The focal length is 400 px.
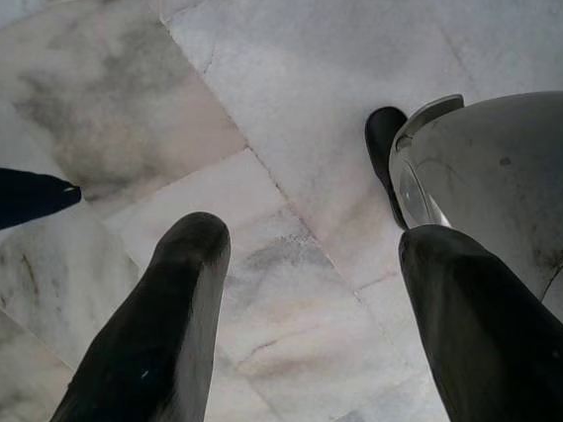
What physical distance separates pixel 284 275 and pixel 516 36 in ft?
1.564

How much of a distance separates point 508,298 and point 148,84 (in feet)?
2.091

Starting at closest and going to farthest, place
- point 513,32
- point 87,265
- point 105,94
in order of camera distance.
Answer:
point 513,32 < point 105,94 < point 87,265

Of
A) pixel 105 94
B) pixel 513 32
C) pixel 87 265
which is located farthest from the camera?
pixel 87 265

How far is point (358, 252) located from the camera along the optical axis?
0.641 m

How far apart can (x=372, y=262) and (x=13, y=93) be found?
0.640 m

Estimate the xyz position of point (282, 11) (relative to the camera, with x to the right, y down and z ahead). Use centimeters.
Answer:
(0.2, -27.7, 56.6)

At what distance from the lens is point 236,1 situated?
0.571 meters

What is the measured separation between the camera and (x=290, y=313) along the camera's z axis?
27.03 inches

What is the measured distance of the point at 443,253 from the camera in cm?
8.3

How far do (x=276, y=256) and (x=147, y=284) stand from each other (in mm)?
596

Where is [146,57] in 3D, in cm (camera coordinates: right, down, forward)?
(-20.0, -22.8, 61.0)

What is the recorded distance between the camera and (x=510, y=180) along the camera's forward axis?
0.135 metres

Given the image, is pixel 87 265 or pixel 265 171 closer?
pixel 265 171

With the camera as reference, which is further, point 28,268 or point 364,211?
point 28,268

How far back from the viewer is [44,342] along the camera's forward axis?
2.614ft

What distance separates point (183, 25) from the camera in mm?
590

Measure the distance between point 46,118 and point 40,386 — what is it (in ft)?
1.835

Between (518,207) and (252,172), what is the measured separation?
0.520 meters

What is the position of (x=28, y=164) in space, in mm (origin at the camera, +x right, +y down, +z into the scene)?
(-428, -78, 690)

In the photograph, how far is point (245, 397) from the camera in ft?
2.454

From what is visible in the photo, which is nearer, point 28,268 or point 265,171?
point 265,171

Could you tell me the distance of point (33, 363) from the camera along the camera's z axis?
82.1 cm
